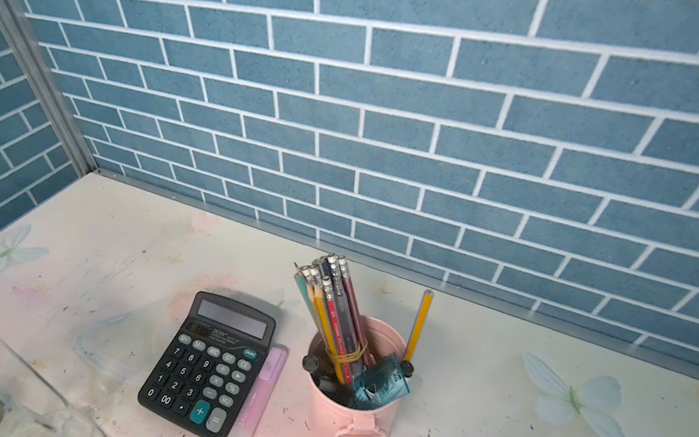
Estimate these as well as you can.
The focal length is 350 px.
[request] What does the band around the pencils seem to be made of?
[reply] It seems to be made of rubber.
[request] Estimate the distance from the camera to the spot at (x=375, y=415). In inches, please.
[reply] 11.4 inches.
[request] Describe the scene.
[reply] A pale tabletop with faint floral patterns stands against a blue brick-patterned wall. On it are a black calculator, a pink and purple item beside it, and a pink bucket holding pencils and other small things. Something clear is partly visible at the lower left edge.
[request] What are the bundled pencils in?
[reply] The bundled pencils are in a pink bucket.
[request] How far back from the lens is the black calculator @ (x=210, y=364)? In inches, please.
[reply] 15.6 inches.
